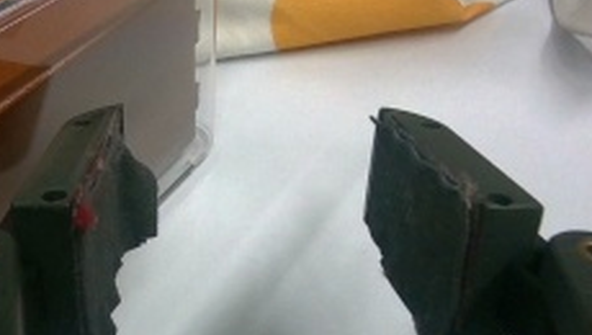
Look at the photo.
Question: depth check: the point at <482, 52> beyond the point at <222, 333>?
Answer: yes

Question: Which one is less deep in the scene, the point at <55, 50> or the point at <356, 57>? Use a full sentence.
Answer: Of the point at <55, 50> and the point at <356, 57>, nearest the camera position is the point at <55, 50>.

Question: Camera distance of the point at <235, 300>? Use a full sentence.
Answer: From the look of it, the point at <235, 300> is 13.7 cm from the camera.

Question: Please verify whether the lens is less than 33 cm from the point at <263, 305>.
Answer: yes

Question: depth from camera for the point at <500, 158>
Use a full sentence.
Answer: The range from the camera to the point at <500, 158> is 18.2 cm.

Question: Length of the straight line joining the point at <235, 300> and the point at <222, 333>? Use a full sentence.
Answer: The Euclidean distance from the point at <235, 300> to the point at <222, 333> measures 0.9 cm.

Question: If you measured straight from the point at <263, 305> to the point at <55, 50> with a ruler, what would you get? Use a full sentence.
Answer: The point at <263, 305> and the point at <55, 50> sit about 7.8 cm from each other.

